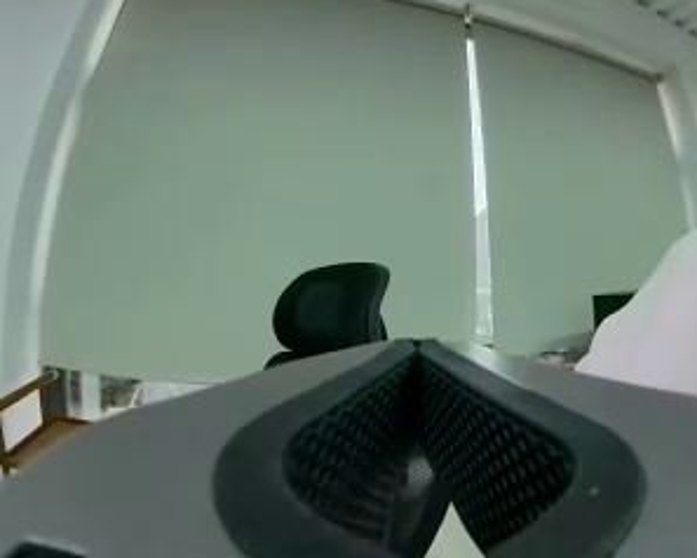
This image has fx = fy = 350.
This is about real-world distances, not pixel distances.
range pixel x=144, y=59 to pixel x=177, y=130 - 0.4 metres
pixel x=428, y=275 depth (from camera) - 1.5 metres
depth to pixel x=491, y=64 - 1.5 metres
pixel x=144, y=59 range from camera - 1.2 metres
more distant: pixel x=550, y=123 or pixel x=177, y=130 - Pixel x=550, y=123
line length pixel x=428, y=275 to pixel x=245, y=31 - 1.3 metres
pixel x=172, y=369 distance to camera - 1.3 metres
